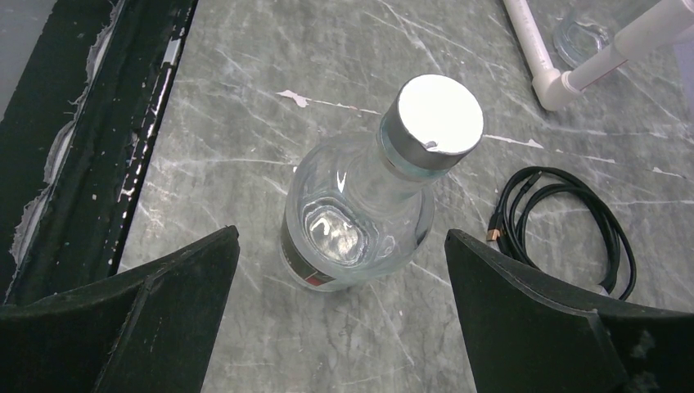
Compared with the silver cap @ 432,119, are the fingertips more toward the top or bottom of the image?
bottom
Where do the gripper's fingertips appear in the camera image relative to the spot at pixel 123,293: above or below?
above
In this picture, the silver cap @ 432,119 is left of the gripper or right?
right
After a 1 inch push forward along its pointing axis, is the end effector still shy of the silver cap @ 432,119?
no
